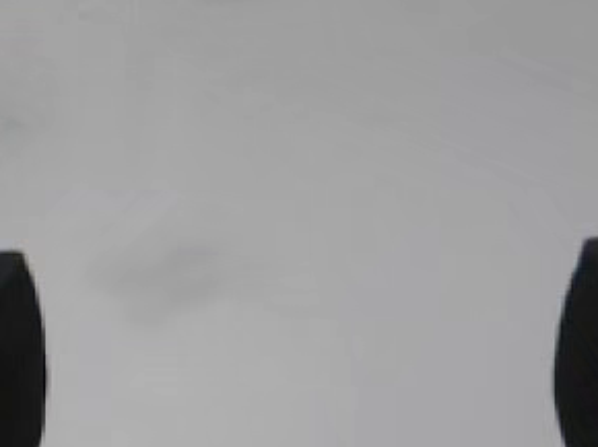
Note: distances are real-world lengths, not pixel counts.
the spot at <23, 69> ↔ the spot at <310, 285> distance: 17.0 centimeters.
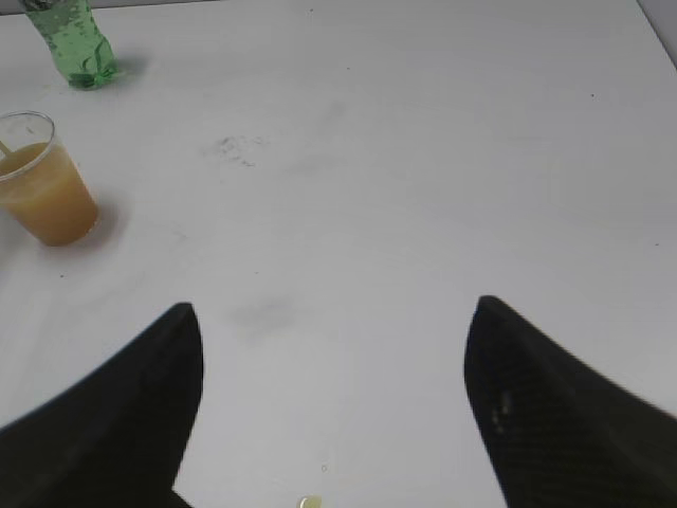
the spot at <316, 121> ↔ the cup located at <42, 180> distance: 24.0 centimeters.
